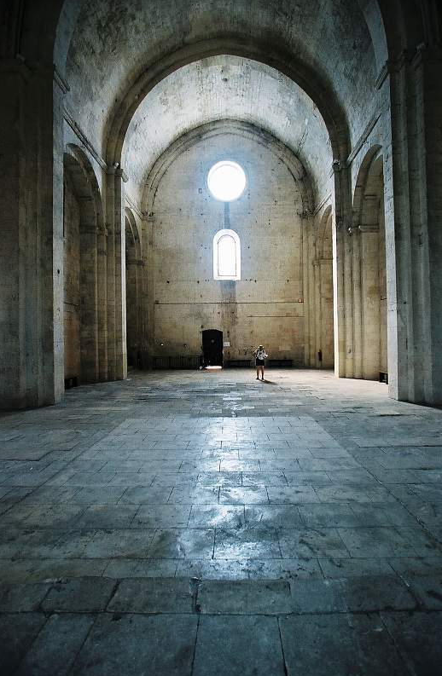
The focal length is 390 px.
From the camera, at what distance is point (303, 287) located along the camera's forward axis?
877 inches

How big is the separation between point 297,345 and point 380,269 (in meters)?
7.95

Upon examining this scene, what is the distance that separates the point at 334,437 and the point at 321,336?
16.3 metres

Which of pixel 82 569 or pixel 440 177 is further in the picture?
pixel 440 177

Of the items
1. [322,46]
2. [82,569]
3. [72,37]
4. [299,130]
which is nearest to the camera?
[82,569]

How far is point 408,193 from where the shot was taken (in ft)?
31.7

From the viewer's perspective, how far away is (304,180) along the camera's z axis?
870 inches

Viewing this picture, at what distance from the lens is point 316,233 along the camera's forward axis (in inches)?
861

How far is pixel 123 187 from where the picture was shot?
16.3 m

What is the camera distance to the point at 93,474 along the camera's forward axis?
4465 millimetres

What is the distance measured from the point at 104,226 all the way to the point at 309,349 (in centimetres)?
1269

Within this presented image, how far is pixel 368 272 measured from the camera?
15.5m

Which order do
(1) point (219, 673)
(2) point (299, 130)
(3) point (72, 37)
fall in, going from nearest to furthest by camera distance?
(1) point (219, 673)
(3) point (72, 37)
(2) point (299, 130)

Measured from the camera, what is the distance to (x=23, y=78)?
9.82 metres

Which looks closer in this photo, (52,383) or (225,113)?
(52,383)

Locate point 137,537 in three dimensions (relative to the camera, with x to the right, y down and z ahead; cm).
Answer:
(-64, 154, 303)

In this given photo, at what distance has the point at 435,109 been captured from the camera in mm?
9492

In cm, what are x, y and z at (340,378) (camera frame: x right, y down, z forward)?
(486, 163, 1591)

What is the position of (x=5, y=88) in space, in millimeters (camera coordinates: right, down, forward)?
(-5335, -6192, 9719)

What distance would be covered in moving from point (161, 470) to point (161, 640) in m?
2.62

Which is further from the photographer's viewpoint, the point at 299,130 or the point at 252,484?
the point at 299,130

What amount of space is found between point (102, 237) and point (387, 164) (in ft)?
34.2

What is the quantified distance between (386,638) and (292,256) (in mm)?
21608
